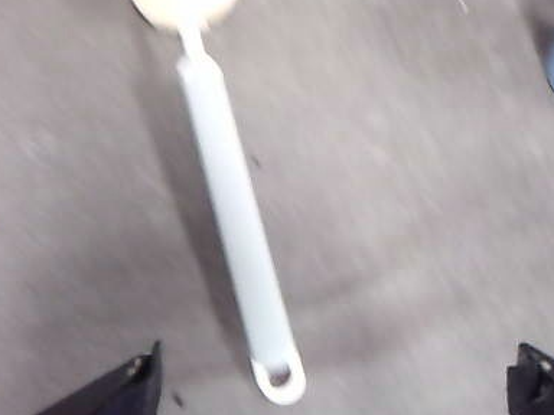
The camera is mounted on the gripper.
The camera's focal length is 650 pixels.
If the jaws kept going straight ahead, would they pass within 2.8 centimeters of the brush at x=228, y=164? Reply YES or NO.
NO

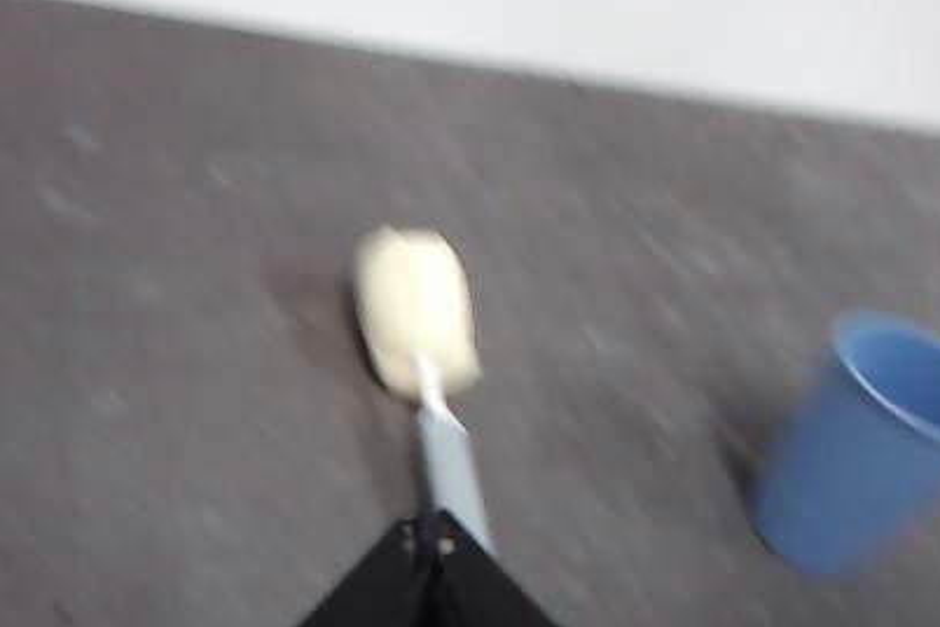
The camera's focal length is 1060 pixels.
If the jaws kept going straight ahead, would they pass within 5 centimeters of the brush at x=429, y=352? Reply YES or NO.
NO

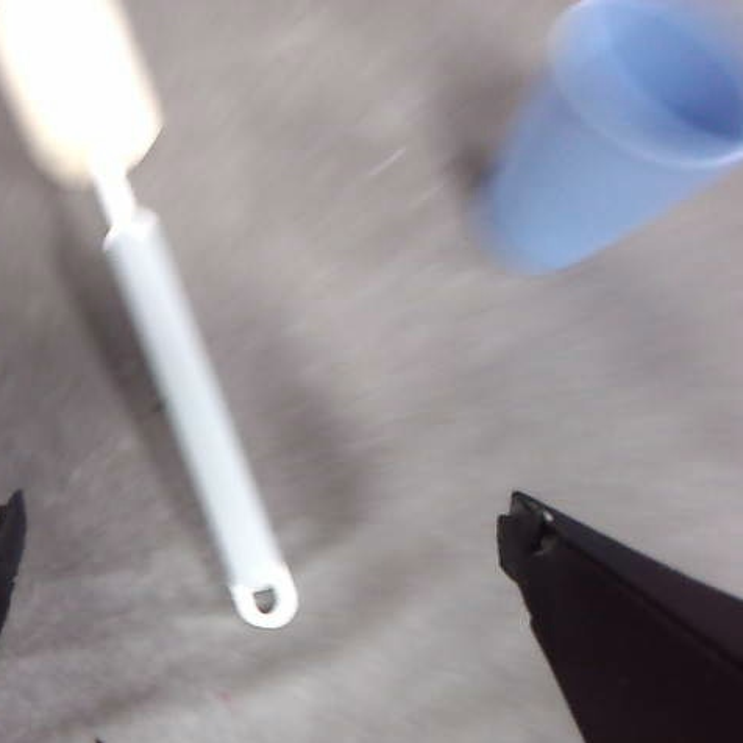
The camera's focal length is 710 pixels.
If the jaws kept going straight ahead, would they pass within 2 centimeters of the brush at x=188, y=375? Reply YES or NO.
NO

